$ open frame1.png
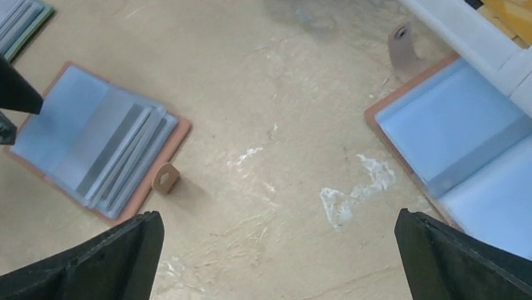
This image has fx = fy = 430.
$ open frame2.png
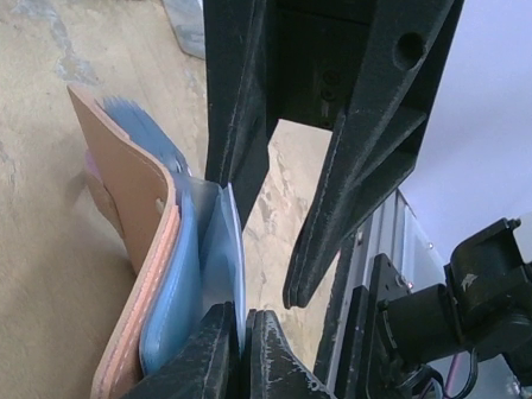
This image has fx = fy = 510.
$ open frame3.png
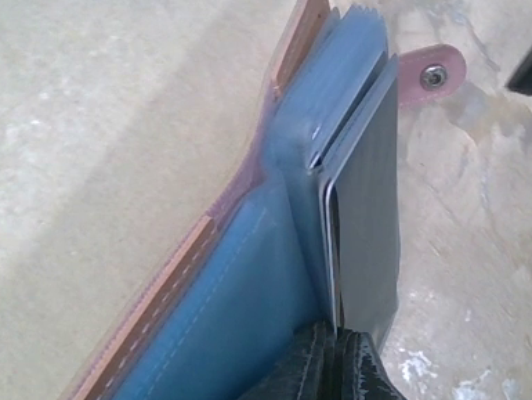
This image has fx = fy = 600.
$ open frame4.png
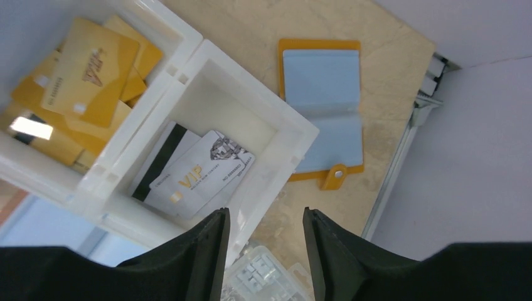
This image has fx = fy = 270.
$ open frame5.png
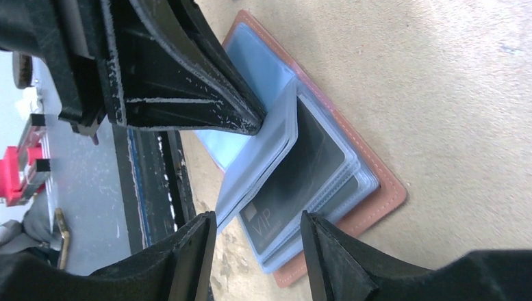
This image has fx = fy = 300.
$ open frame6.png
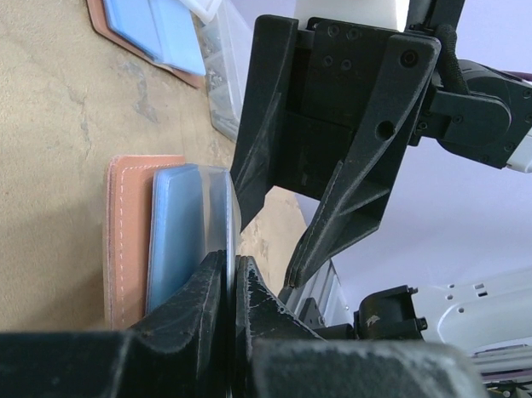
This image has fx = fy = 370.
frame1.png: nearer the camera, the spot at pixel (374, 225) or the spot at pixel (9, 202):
The spot at pixel (374, 225).
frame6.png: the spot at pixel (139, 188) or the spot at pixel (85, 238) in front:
The spot at pixel (139, 188).
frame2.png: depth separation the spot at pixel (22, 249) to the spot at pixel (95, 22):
0.113 m.
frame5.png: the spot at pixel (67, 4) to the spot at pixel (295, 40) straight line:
0.118 m.
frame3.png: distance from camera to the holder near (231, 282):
0.122 m.
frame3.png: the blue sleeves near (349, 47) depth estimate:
0.150 m.
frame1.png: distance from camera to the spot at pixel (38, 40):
0.455 m.
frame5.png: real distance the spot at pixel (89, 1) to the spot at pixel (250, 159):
0.108 m.
